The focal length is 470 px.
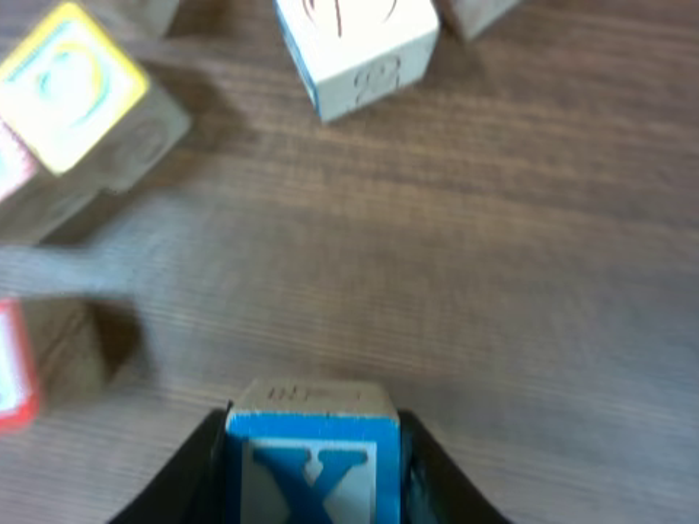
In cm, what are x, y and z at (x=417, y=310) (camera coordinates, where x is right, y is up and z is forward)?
(1.8, -1.3, 13.1)

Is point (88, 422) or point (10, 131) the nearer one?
point (10, 131)

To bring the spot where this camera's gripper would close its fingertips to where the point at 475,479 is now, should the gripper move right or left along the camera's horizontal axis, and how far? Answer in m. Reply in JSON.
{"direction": "right", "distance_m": 0.042}

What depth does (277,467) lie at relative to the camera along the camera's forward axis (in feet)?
0.246

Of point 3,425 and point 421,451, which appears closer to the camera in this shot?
point 421,451

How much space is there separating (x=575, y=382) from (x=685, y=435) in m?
0.031

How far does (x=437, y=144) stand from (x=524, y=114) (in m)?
0.025

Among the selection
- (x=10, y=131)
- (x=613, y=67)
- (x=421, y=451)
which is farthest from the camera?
(x=613, y=67)

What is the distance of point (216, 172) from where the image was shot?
0.431ft

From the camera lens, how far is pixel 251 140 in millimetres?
131

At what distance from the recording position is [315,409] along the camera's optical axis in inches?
3.09

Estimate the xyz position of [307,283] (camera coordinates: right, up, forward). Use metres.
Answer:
(-0.012, -0.006, 0.131)

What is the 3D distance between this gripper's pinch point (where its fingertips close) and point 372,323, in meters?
0.043

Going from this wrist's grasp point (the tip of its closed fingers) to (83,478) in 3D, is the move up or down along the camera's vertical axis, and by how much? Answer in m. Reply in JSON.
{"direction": "down", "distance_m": 0.029}

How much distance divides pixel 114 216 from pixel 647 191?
0.147 metres

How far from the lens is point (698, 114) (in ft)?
0.426

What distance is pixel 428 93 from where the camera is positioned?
130 mm

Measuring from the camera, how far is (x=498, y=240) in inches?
5.15

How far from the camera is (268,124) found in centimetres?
13.1

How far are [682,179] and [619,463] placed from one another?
0.077 meters

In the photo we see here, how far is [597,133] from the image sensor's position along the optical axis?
13.0 cm

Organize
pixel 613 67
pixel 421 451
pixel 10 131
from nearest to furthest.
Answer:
pixel 421 451
pixel 10 131
pixel 613 67

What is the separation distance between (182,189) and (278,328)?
0.048 metres

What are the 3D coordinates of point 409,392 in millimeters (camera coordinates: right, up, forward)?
(16, -36, 132)

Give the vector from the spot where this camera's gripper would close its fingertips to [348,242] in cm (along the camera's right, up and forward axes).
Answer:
(0.7, 4.0, 3.7)
